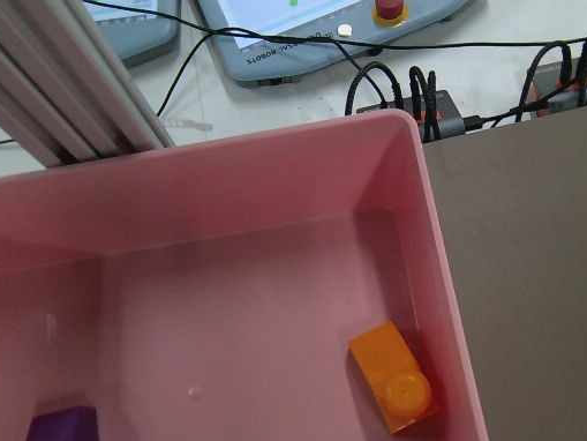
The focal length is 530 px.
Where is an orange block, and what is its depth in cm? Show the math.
Position in the image: (397, 381)
Edges: (371, 387), (417, 364)
Size in the image = √((417 − 371)² + (387 − 364)²) = 51 px
Actual size ≈ 3.0 cm
Depth = focal length × actual size / size in the image = 530 × 3.0 / 51 = 31.2 cm
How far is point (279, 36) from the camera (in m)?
0.554
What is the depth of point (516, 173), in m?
0.394
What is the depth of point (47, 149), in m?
0.287
